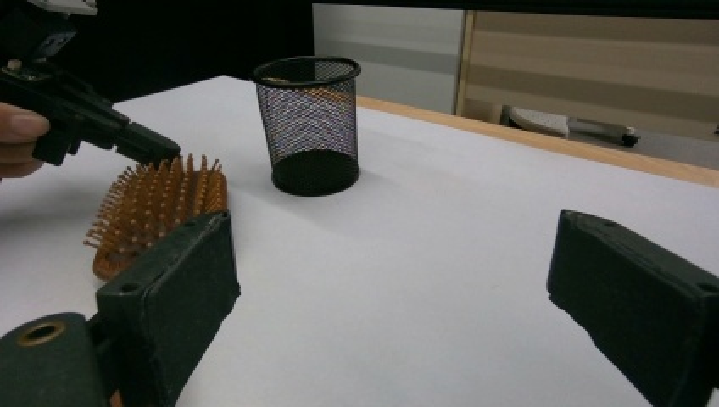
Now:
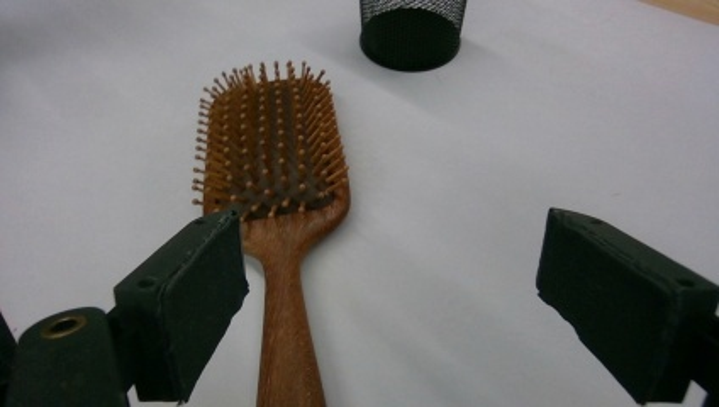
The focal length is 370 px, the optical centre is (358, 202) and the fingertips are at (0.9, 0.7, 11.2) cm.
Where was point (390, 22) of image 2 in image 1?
[296, 161]
